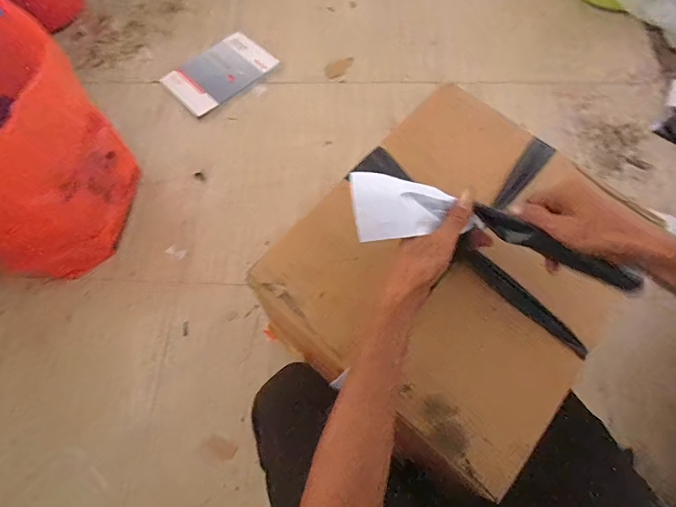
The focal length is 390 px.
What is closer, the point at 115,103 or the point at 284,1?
the point at 115,103

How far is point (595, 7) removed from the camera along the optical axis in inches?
43.19

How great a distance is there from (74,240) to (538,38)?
127.7 centimetres

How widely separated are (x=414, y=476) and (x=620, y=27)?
1.24 metres

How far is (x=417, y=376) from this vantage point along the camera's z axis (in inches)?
17.20

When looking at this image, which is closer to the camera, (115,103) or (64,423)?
(64,423)

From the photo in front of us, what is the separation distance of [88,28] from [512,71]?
124.5cm

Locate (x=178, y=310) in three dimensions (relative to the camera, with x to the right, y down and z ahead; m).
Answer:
(-0.337, 0.121, 0.829)

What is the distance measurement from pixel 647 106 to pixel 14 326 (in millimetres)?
1542

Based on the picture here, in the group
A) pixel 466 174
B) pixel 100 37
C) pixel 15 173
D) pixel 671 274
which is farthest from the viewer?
pixel 100 37

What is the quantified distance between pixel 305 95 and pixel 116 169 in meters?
0.48

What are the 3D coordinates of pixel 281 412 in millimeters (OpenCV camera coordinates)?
(-76, 213, 526)

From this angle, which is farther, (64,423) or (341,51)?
(341,51)

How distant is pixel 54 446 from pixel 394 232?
31.68 inches

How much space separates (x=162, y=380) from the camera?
0.78 metres

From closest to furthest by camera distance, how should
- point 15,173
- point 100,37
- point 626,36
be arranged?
1. point 15,173
2. point 626,36
3. point 100,37

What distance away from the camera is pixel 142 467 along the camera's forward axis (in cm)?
71.3

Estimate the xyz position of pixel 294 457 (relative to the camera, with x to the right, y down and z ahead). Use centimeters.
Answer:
(-5.5, 26.2, 50.2)

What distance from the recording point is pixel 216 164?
96.2cm

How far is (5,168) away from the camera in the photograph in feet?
2.06

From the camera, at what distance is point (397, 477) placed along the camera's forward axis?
0.54 meters

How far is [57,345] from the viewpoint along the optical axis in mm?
828

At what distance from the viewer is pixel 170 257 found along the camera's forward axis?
878mm
